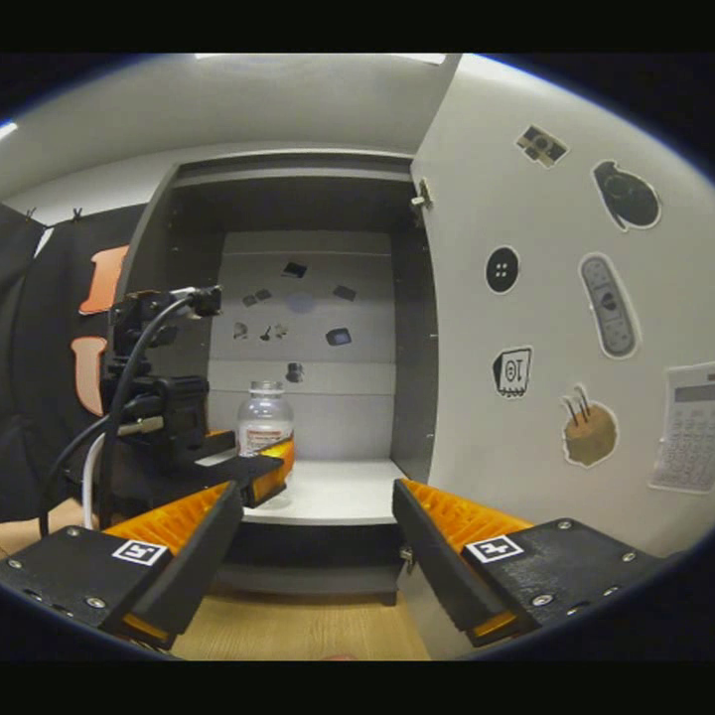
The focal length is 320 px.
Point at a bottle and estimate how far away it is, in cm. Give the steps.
Position in the image: (265, 415)
Opposite edges: (237, 418), (292, 418)
Size in pixels = 292 - 237 = 55 px
Actual size: about 6.5 cm
Distance = focal length * actual size / size in pixels = 320 * 6.5 / 55 = 37.8 cm
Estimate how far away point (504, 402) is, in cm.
19.4
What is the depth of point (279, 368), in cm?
65.1
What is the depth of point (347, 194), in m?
0.475
